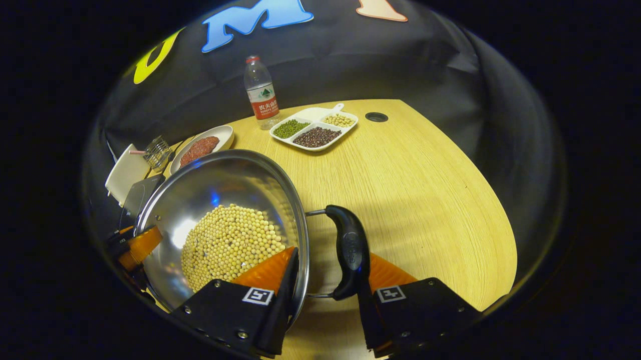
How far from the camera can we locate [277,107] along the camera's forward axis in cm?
34.0

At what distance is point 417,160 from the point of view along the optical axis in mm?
231

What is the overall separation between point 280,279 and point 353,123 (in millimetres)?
312

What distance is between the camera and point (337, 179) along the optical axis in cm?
22.6

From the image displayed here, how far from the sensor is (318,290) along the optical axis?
0.129 metres

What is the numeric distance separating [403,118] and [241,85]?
472 mm

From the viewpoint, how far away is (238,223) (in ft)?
0.611

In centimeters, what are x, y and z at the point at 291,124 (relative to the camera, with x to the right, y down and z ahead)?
(-6.9, -15.7, 34.2)

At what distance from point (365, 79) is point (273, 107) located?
0.957ft

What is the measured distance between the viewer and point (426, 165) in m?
0.221

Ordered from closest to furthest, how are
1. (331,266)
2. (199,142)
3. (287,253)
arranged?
1. (287,253)
2. (331,266)
3. (199,142)

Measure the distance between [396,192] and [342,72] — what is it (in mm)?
411

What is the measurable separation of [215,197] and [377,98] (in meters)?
0.531

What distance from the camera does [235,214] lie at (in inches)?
7.77

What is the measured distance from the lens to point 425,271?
12.0 centimetres

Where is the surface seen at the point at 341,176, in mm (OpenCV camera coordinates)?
(30, -13, 230)

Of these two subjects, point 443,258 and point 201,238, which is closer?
point 443,258

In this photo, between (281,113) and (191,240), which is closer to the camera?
(191,240)

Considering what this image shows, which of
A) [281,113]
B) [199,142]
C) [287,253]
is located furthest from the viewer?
[281,113]

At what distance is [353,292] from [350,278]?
13 mm

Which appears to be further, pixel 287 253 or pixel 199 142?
pixel 199 142

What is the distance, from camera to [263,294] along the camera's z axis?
0.201 feet

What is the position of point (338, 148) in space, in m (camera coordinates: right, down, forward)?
(0.030, -0.070, 0.274)
